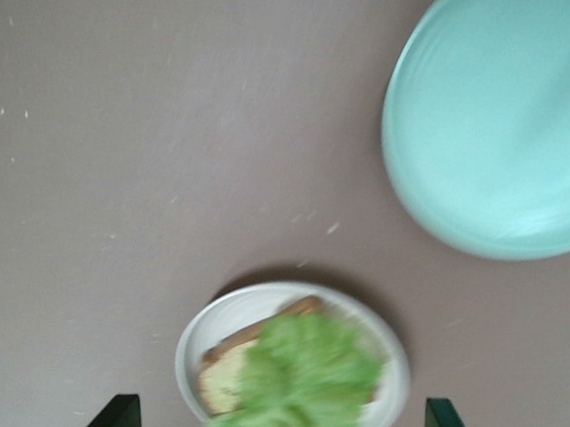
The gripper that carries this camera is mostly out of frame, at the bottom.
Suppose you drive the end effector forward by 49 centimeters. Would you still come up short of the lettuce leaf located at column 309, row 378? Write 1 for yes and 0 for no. 0
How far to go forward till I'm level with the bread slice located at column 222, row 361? approx. 25.5 centimeters
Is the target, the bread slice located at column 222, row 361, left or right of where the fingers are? left
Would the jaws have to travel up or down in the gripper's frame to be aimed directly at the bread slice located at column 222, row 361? down
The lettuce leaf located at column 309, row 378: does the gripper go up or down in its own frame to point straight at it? down
